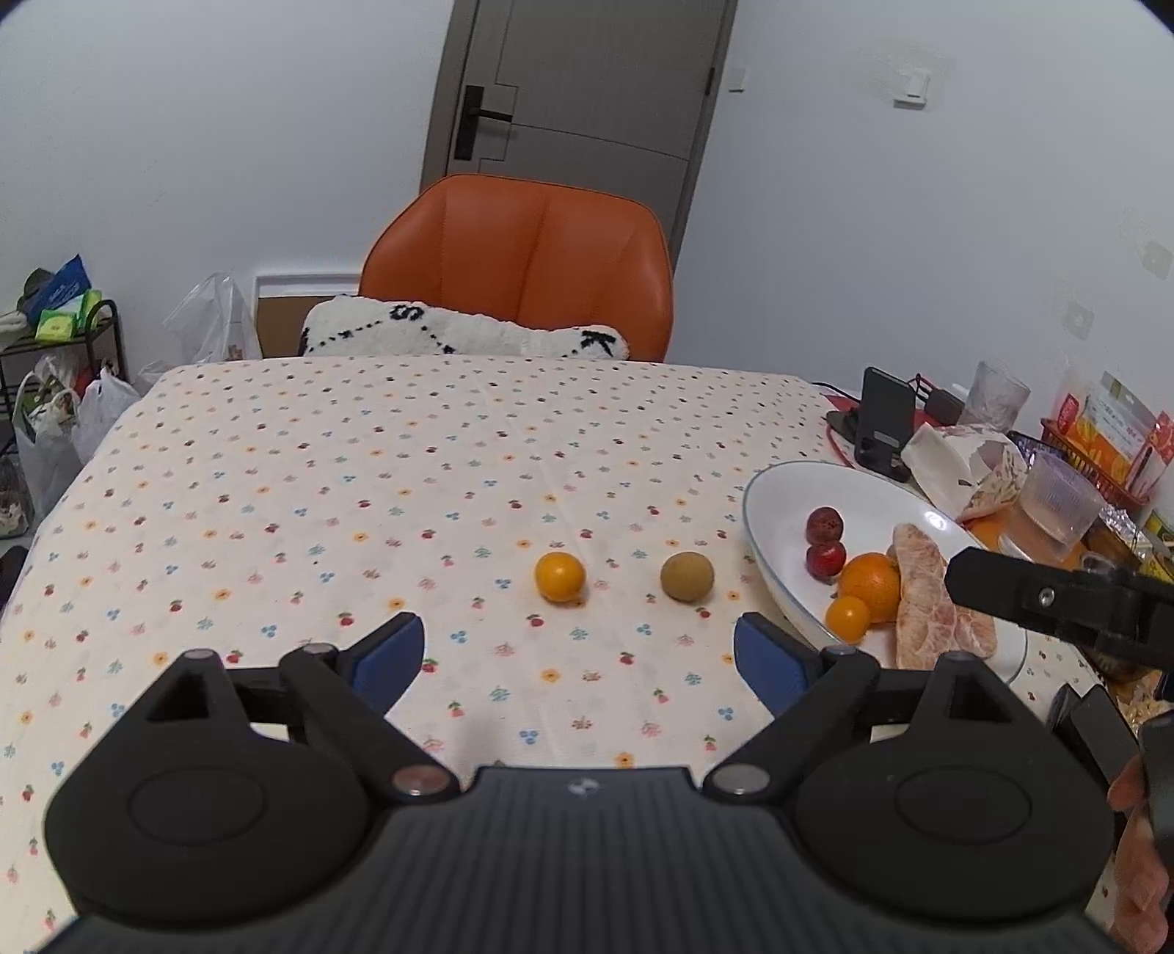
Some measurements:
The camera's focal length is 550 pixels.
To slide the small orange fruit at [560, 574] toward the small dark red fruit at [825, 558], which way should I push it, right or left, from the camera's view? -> Right.
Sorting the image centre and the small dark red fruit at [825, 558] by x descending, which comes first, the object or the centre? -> The object.
